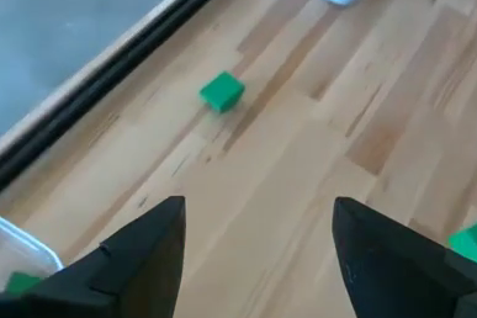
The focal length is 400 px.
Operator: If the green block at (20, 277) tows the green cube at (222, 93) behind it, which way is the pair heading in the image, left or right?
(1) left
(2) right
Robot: 1
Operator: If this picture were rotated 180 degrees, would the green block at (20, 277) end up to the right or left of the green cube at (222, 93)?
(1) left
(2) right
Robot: 2
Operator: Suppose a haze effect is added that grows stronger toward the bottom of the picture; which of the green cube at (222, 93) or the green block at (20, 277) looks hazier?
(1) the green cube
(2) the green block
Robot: 2
